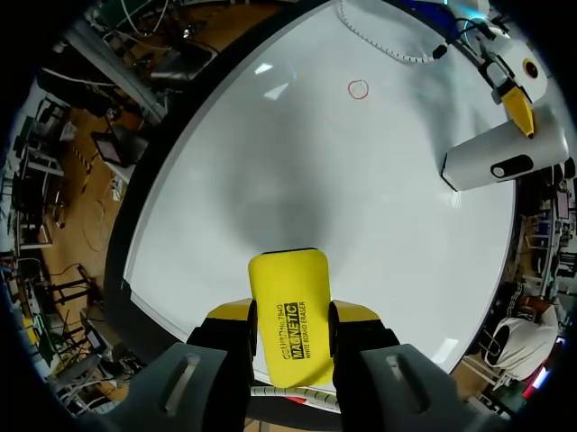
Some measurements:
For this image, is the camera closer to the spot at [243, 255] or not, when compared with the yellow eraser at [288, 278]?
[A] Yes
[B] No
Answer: B
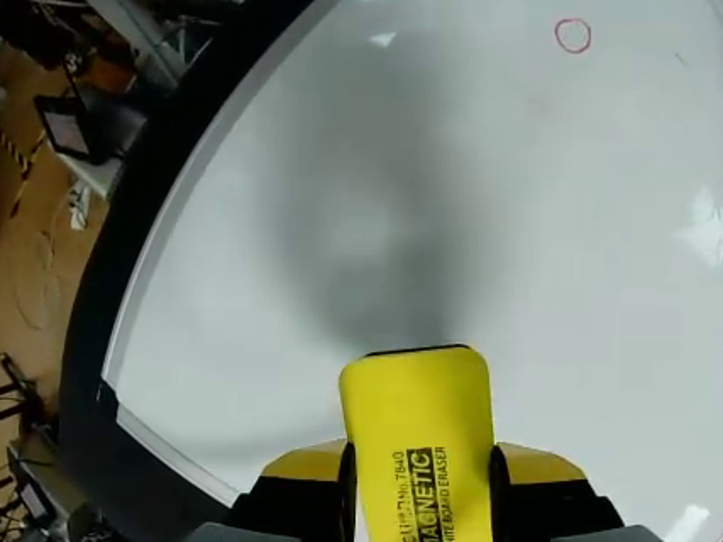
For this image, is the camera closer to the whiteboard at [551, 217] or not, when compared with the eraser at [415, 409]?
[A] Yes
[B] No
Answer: B
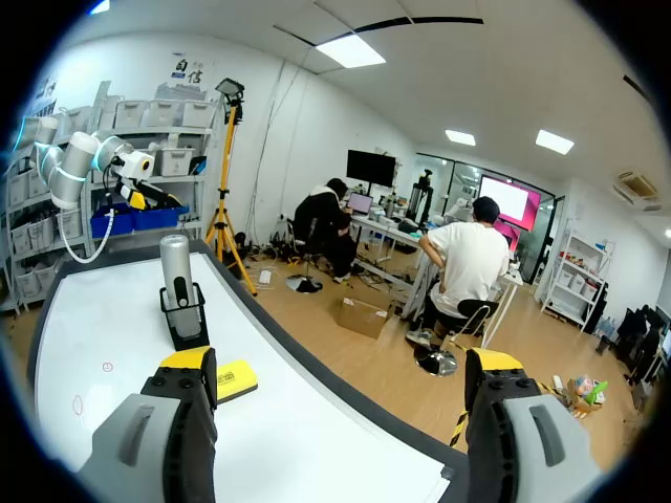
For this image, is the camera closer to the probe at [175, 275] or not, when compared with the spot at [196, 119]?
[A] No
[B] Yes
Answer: B
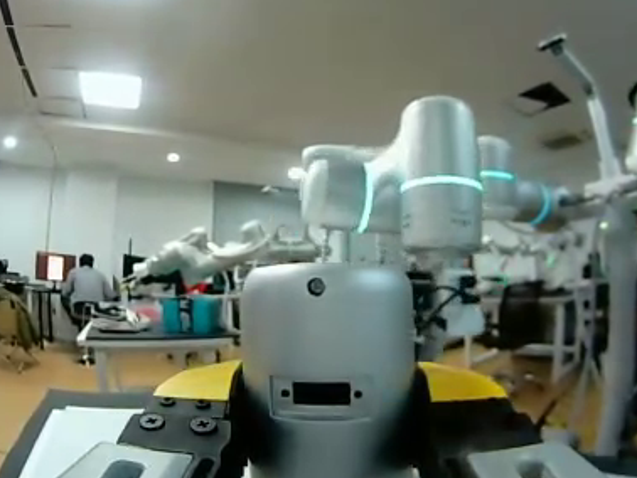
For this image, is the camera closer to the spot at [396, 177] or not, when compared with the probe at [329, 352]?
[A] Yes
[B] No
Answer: B
